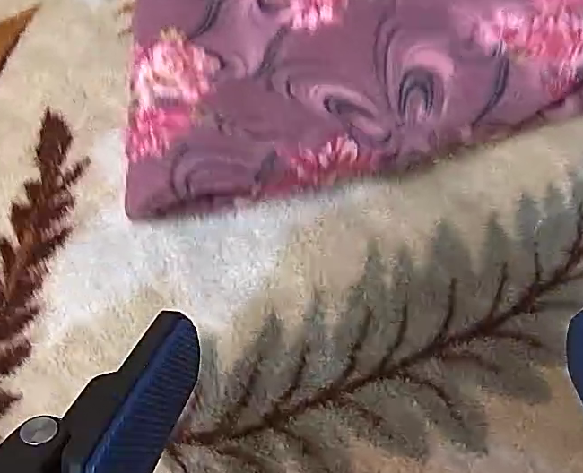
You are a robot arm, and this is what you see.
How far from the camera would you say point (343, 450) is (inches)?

about 4.7 inches

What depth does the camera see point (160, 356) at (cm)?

about 9.7 centimetres

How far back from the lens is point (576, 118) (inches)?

about 5.9 inches

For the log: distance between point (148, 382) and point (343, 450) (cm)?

about 5.1 centimetres

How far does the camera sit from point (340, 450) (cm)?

about 11.9 centimetres

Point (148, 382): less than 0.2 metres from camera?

yes

